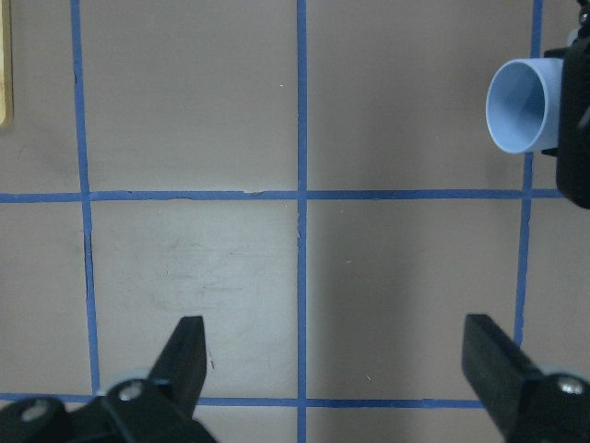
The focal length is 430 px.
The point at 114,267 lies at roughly 18.8 in from the camera.
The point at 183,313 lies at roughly 19.0 in from the camera.
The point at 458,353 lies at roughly 18.8 in from the camera.
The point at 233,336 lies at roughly 19.0 in from the camera.
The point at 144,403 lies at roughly 3.7 in from the camera.
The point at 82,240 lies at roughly 18.7 in from the camera.
